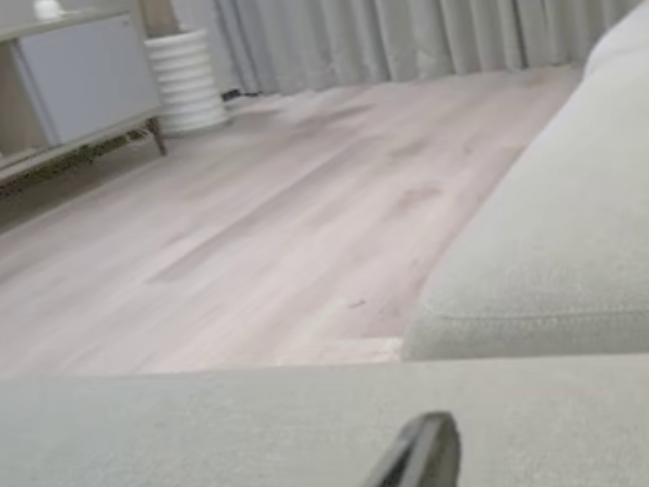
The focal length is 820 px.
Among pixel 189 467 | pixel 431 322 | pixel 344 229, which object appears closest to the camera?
pixel 189 467

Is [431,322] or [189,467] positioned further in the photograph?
[431,322]

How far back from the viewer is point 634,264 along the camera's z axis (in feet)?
2.01

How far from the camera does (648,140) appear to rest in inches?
33.77

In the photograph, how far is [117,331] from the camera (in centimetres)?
179.9

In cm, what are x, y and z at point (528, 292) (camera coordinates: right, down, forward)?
(15.2, 3.5, 63.6)

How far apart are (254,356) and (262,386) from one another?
99.8cm

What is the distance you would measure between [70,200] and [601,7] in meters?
2.20

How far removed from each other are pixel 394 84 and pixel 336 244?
2.19 m

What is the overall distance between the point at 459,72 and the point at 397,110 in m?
0.69

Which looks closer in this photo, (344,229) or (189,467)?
(189,467)

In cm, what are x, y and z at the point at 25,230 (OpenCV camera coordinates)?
(-80.0, -1.7, 273.9)

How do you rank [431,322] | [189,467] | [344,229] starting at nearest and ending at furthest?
[189,467], [431,322], [344,229]

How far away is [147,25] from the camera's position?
3.64m

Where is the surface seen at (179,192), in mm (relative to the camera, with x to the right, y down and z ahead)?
(-409, -141, 2812)

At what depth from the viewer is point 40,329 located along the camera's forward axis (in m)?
1.90

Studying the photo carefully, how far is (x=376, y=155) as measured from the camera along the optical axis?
8.979 ft

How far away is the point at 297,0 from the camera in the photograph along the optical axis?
4.15m

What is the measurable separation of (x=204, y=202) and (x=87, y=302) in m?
0.69

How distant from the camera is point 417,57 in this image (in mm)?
4015

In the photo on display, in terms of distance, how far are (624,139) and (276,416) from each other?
0.58m

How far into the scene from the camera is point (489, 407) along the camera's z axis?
420 mm
